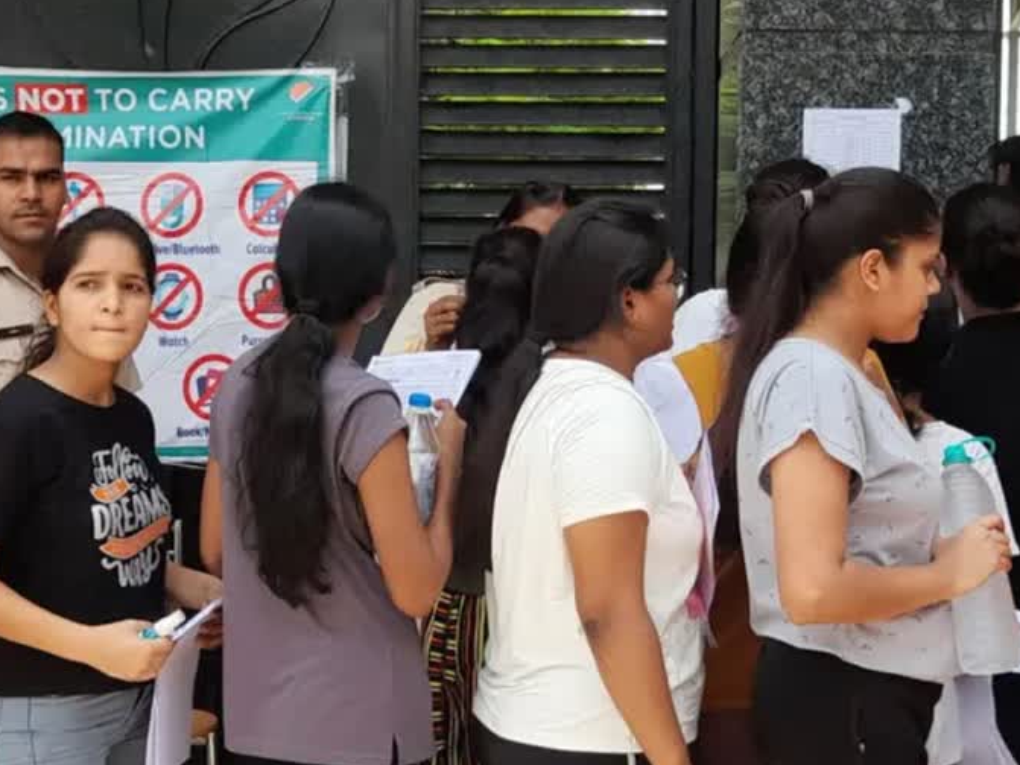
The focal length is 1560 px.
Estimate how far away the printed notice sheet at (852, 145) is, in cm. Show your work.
Opposite edges: (801, 140), (901, 140)
Actual size ≈ 29.8 cm
Size in the image = 901 - 801 = 100 px
Distance = focal length · actual size / size in the image = 1560 · 29.8 / 100 = 464.9 cm
